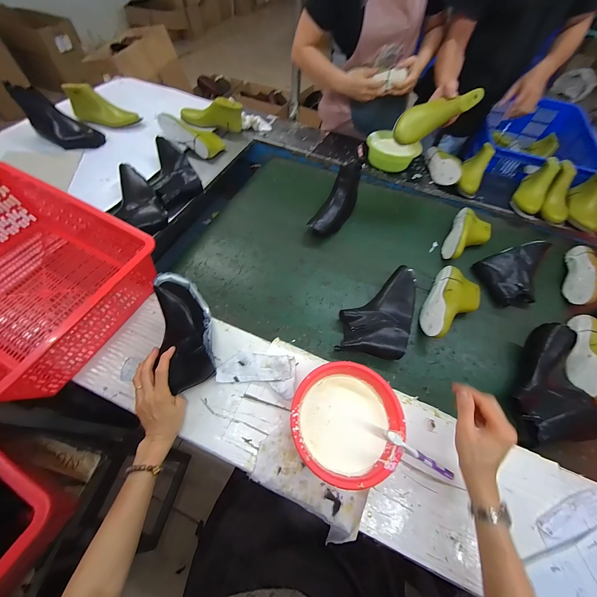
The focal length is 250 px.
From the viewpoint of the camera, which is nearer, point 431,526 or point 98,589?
point 98,589

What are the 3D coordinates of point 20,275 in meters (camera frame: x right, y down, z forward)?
(-0.655, -0.054, 0.595)

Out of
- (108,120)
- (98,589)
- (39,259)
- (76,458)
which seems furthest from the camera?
(108,120)

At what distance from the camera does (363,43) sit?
0.835 m

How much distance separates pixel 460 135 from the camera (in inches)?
44.39

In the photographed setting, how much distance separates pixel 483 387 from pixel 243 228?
0.760m

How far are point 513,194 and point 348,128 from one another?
0.662 m

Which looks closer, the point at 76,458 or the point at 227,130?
the point at 76,458

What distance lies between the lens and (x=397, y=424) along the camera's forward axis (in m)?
0.439

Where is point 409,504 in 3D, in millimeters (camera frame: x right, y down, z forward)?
(192, 356, 436)

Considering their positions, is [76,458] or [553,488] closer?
[553,488]

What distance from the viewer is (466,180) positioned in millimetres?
846

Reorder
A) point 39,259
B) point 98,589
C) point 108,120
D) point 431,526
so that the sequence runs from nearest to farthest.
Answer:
point 98,589
point 431,526
point 39,259
point 108,120

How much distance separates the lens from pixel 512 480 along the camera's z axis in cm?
46.1

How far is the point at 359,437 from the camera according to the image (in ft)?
1.475

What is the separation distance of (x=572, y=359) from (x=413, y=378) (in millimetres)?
359

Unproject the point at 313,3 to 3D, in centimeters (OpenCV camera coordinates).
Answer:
(4.8, -94.0, 80.4)

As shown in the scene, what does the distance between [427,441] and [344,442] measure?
17.5 cm

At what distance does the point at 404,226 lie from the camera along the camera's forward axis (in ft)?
2.777

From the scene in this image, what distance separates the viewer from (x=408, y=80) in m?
0.844

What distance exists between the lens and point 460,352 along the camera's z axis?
24.12 inches

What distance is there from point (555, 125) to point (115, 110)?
6.390 feet

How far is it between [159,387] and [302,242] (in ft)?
1.794
